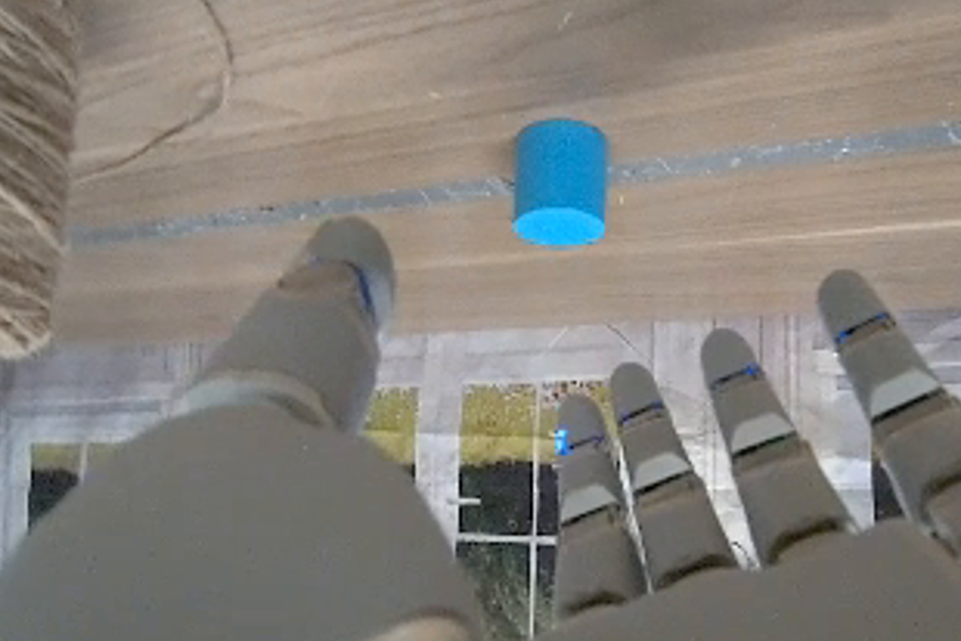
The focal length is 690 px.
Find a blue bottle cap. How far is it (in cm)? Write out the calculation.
Pixel: (562, 184)
Edge pixels: (513, 182), (606, 182)
Size in pixels = 606 - 513 = 93 px
True size ≈ 3.9 cm
Depth = focal length × true size / size in pixels = 690 × 3.9 / 93 = 28.9 cm
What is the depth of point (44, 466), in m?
0.787
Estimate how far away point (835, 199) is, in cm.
34.0
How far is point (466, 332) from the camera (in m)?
0.630
